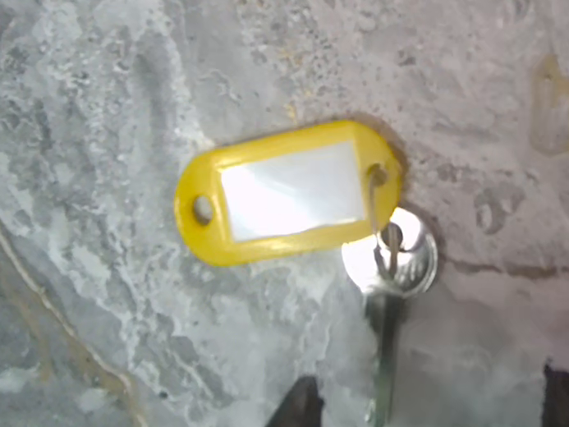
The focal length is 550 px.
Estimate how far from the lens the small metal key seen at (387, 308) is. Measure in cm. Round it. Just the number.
11
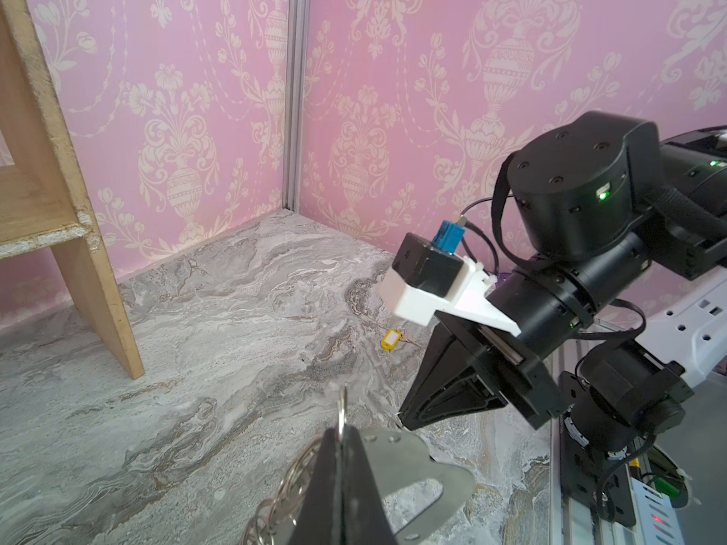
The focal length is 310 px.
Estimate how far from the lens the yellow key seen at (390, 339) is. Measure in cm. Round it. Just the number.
52
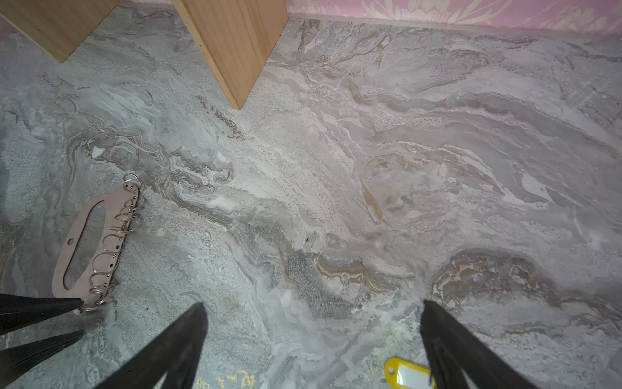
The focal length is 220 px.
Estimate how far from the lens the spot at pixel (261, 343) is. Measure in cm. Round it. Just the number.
22
